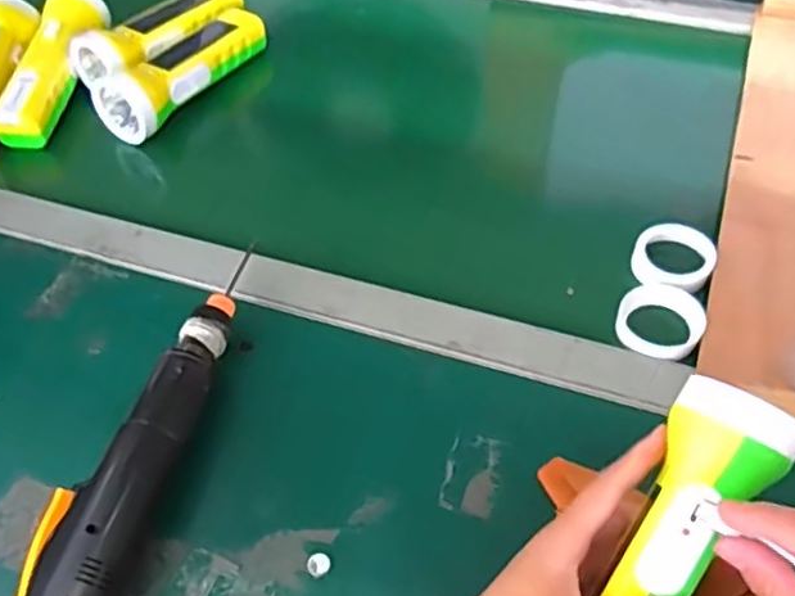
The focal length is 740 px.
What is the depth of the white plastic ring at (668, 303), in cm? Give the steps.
Opposite edges: (614, 323), (706, 323)
Real size ≈ 6.1 cm
Apparent size = 706 - 614 = 92 px
Depth = focal length * real size / apparent size = 740 * 6.1 / 92 = 49.1 cm
